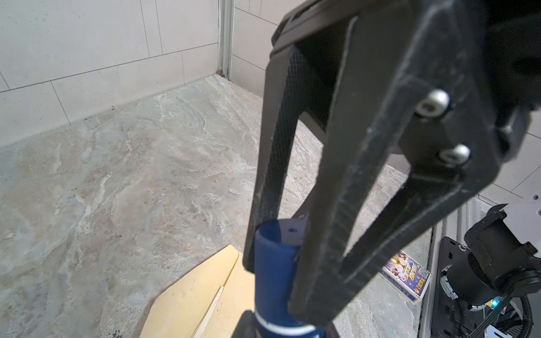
How much is the distance from the point at (101, 312) to the point at (218, 55) in centimeters? Answer in a sentence.
Answer:
As the crow flies, the point at (101, 312) to the point at (218, 55) is 72.8 centimetres.
Tell me how far into the scene the point at (218, 55) sits, measured from the camera. (Unit: centimeters) Answer in a sentence.
Answer:
In this image, the depth of the point at (218, 55) is roughly 82.1 centimetres.
Is the point at (192, 25) farther from the camera than the point at (91, 174)? Answer yes or no.
Answer:
Yes
Between the point at (166, 128) and the point at (101, 312), which is at greater depth? Answer in a sentence.
Answer:
Comparing the point at (101, 312) and the point at (166, 128), the more distant object is the point at (166, 128).
Find the distance between the point at (193, 272) and the camera. (Unit: centimeters) Answer in a sentence.
Answer:
The distance from the camera to the point at (193, 272) is 33.6 centimetres.
How far would I have to move to get from the point at (166, 128) to the point at (91, 174) in a straight line in centimeters? Answer in a sentence.
Answer:
Taking depth into account, the point at (166, 128) and the point at (91, 174) are 17.6 centimetres apart.
